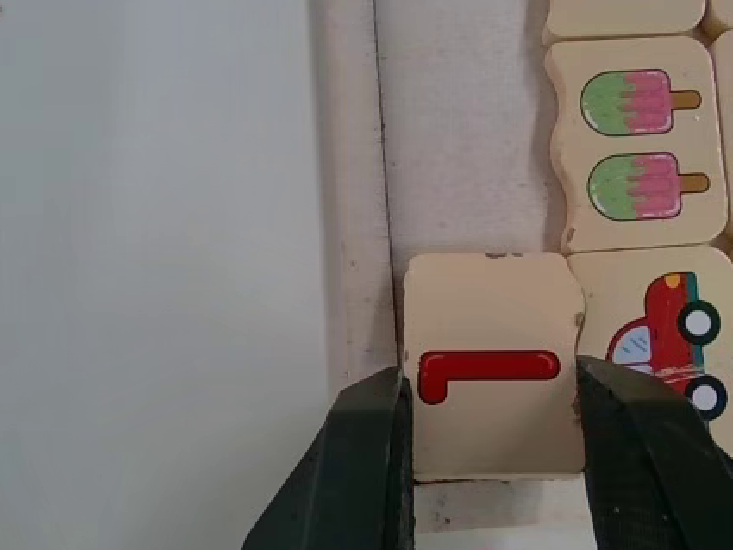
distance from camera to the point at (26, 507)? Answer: Roughly 11.7 cm
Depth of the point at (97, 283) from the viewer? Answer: Roughly 12.0 cm
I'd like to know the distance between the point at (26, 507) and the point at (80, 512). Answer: Roughly 0.9 cm
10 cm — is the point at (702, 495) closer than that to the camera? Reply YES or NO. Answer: YES
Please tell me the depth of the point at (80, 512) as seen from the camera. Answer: Roughly 11.7 cm
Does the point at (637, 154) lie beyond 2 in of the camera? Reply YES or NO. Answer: YES
